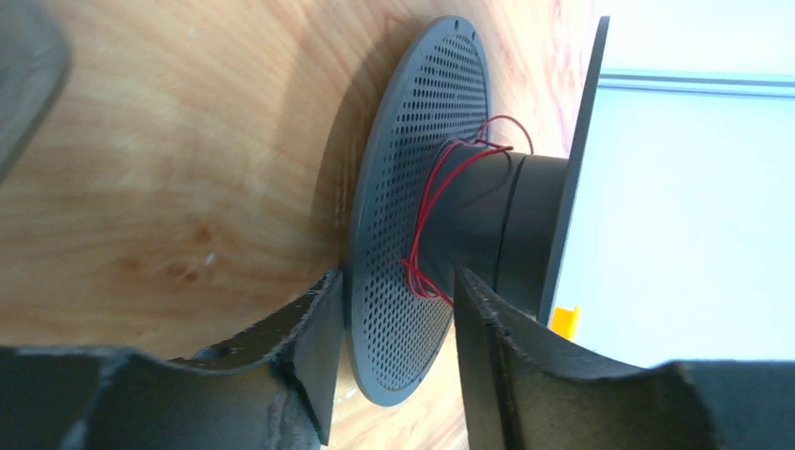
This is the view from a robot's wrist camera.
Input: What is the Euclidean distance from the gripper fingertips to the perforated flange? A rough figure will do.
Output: 9 cm.
